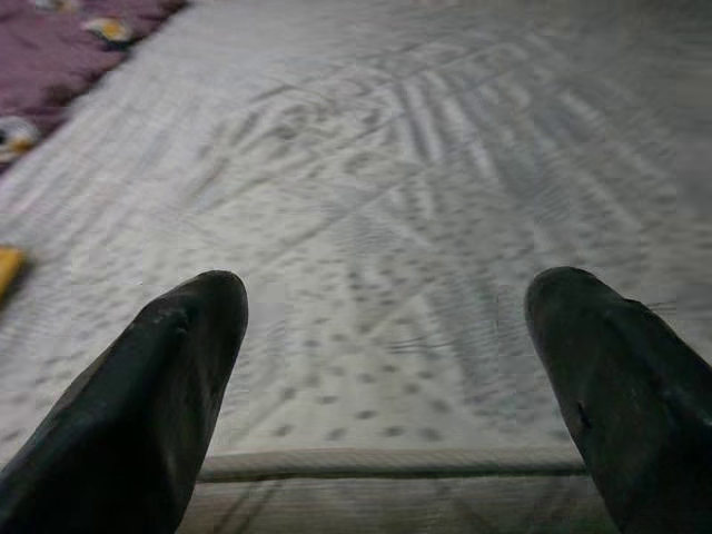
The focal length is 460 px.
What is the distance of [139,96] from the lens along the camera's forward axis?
24.47 inches

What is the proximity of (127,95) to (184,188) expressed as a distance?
0.309 m

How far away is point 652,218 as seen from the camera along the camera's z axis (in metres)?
0.349

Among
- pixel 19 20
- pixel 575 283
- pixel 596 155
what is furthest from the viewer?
pixel 19 20

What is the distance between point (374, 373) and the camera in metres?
0.252

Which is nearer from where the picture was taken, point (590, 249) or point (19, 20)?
point (590, 249)

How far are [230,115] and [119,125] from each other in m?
0.136

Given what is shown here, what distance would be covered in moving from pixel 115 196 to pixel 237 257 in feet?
0.555

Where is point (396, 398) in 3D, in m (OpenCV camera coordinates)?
(0.020, 0.069, 0.239)

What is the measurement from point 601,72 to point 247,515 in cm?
67.6

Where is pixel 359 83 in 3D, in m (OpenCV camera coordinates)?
(0.002, -0.252, 0.615)

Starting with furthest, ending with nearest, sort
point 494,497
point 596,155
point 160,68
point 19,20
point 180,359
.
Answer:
1. point 19,20
2. point 160,68
3. point 596,155
4. point 494,497
5. point 180,359

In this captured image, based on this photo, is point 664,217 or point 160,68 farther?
point 160,68

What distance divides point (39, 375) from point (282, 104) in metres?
0.419

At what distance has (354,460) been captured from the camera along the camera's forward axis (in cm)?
21.8

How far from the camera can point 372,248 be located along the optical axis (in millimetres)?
336

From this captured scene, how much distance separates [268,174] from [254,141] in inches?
3.09

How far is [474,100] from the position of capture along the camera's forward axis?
55.2cm

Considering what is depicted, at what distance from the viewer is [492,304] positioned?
11.29 inches

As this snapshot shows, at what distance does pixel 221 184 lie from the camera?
16.67 inches

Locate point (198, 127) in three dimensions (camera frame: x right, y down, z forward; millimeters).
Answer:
(-188, -167, 531)

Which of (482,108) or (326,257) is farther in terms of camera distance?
(482,108)

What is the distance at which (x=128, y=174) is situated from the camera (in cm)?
45.3
